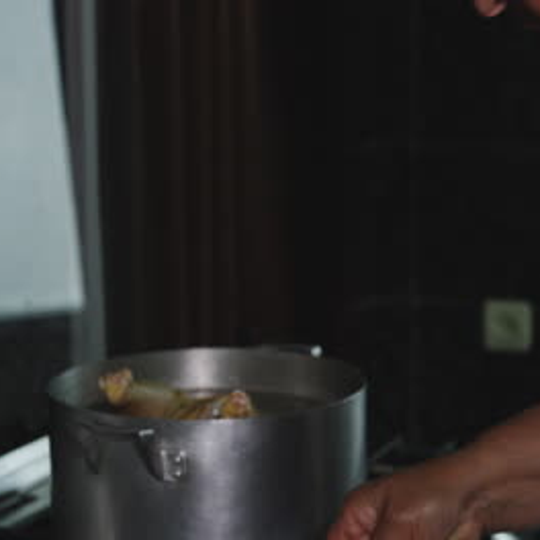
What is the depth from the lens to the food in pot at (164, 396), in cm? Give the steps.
Edge pixels: (97, 383), (256, 413)
True span across the view: about 13.5 cm
Span in the image = sqrt((256 - 97)^2 + (413 - 383)^2) = 162 px
Focal length: about 1330 px
Distance from the camera = focal length * true span / span in the image = 1330 * 13.5 / 162 = 110.8 cm
